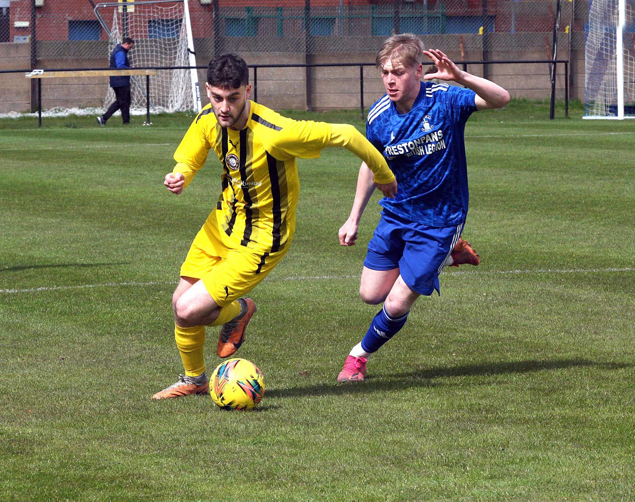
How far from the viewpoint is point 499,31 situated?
6028cm

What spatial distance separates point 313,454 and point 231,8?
52.2 metres

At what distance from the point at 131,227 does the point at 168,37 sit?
3827 cm

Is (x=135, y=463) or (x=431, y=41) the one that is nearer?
(x=135, y=463)

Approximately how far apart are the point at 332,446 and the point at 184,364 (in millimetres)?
2391

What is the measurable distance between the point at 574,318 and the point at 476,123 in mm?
33755

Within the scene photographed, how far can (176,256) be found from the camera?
18766mm

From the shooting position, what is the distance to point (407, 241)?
11187mm

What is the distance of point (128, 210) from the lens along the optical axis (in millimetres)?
24062

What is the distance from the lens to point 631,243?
19.3 metres

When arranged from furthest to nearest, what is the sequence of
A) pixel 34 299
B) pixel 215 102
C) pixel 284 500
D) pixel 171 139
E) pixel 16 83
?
pixel 16 83 > pixel 171 139 > pixel 34 299 > pixel 215 102 > pixel 284 500

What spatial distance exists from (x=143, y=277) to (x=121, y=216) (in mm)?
6397

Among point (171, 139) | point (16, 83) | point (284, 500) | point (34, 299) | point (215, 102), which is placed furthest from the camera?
point (16, 83)

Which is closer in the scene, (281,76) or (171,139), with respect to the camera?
(171,139)

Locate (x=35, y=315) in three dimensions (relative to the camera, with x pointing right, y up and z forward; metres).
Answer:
(-2.06, -0.47, 14.39)

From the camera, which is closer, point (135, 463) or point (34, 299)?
point (135, 463)

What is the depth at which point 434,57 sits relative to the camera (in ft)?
34.8

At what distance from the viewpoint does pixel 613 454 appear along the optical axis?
26.8 feet

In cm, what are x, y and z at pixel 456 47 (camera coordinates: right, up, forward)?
(423, 620, 5991)

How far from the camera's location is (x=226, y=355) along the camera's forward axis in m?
11.1

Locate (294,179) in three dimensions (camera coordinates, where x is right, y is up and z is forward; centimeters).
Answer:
(-12, 38, 1054)

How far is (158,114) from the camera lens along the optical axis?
5422 centimetres

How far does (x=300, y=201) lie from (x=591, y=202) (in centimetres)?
367
